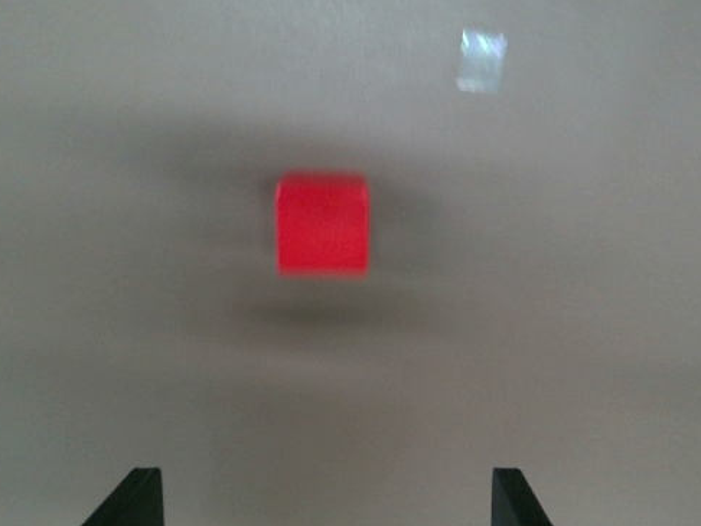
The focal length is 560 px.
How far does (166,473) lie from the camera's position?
39.6 centimetres

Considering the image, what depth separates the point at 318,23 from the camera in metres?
0.306

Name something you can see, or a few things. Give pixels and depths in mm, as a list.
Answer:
- red block (325, 225): 295 mm

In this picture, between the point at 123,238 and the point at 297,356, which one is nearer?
the point at 123,238

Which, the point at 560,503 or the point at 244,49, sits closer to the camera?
the point at 244,49

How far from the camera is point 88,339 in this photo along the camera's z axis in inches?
14.24

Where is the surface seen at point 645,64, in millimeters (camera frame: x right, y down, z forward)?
(170, -115, 317)

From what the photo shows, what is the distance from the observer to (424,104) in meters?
0.321

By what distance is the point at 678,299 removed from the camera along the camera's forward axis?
0.365 meters

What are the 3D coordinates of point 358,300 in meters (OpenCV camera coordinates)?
(0.005, 0.024, 0.359)

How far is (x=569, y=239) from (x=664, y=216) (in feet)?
0.202

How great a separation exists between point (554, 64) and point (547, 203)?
8.2cm

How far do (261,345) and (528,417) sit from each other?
0.636 ft

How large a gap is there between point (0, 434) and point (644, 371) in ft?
1.460

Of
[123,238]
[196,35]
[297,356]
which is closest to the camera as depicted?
[196,35]

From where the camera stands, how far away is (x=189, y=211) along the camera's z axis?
1.106 ft

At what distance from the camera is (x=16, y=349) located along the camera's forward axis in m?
0.362

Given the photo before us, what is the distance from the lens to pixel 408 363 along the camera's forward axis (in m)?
0.375
